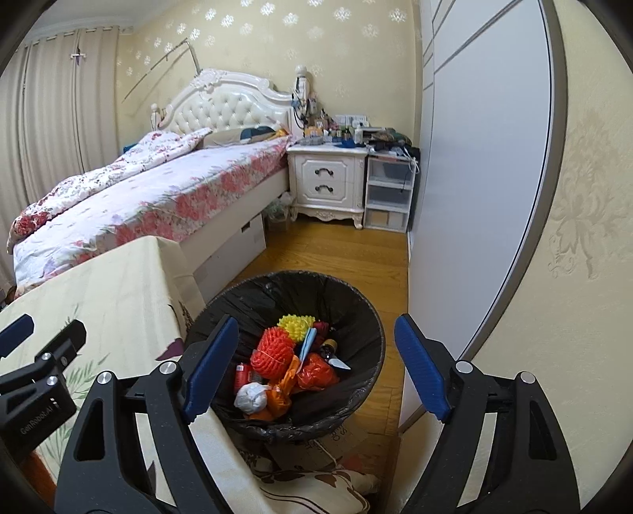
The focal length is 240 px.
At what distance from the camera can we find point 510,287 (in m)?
0.235

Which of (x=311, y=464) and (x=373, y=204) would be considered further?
(x=373, y=204)

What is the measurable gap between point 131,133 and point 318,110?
253.4 centimetres

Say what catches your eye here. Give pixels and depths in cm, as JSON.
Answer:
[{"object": "black-lined bin", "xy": [355, 316], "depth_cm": 35.7}, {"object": "bed", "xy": [158, 197], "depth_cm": 70.4}, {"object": "trash", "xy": [288, 363], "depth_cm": 31.4}]

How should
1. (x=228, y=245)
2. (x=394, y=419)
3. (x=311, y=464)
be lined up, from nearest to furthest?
(x=311, y=464)
(x=394, y=419)
(x=228, y=245)

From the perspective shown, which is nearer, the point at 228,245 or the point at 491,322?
the point at 491,322

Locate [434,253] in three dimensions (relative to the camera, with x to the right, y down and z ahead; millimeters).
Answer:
(383, -5, 739)

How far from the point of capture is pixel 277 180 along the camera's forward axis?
59.88 inches

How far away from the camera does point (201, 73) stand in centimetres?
163.7

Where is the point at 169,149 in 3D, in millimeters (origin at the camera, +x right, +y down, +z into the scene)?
(-1100, -791, 1456)

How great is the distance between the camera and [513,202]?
0.245 meters

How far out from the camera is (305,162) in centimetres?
153.2

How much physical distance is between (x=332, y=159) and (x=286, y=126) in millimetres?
602

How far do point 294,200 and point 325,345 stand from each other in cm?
148.2

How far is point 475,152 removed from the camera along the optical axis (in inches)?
15.59

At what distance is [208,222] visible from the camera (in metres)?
0.957

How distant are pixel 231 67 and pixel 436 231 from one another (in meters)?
2.207

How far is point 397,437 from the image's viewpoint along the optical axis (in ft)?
1.924
